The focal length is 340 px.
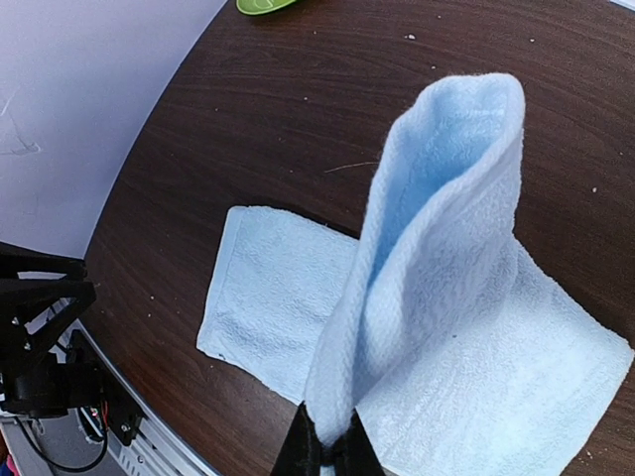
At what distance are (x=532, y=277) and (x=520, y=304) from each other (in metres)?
0.03

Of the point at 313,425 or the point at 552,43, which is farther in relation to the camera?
the point at 552,43

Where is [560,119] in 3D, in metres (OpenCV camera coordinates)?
(0.224, -0.110, 0.249)

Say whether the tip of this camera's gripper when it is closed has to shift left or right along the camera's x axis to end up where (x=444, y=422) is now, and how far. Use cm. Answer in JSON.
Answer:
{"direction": "right", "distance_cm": 9.2}

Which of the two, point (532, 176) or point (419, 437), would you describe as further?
point (532, 176)

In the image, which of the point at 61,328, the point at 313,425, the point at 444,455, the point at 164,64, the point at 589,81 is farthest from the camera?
the point at 164,64

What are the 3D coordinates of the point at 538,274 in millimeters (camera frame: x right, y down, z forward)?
(169, 30, 225)

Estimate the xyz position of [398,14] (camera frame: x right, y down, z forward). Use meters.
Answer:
(0.093, -0.271, 0.342)

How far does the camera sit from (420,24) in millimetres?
328

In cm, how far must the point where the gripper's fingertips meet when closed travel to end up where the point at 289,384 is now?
20.5

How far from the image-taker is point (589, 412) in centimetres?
18.3

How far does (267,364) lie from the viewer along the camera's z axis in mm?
291

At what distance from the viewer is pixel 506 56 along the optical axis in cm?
28.2

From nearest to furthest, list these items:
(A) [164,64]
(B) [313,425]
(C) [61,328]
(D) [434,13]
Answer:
(B) [313,425] < (C) [61,328] < (D) [434,13] < (A) [164,64]

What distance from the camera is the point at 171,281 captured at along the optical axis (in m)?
0.37

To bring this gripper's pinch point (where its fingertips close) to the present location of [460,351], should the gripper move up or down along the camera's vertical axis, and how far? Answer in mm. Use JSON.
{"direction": "down", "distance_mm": 32}

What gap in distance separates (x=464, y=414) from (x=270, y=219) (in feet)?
0.78

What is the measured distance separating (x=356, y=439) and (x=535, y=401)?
22.0cm

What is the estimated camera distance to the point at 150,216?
406 mm

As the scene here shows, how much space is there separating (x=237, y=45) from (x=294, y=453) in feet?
1.66

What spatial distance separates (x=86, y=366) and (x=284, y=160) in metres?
0.38

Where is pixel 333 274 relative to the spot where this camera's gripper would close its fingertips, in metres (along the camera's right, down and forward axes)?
(0.008, -0.022, 0.199)

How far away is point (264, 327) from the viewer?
30.2cm

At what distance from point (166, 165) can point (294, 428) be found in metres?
0.43

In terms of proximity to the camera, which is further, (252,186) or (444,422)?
(252,186)

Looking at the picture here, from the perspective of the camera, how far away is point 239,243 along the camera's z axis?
1.065 ft

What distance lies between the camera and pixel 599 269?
212 millimetres
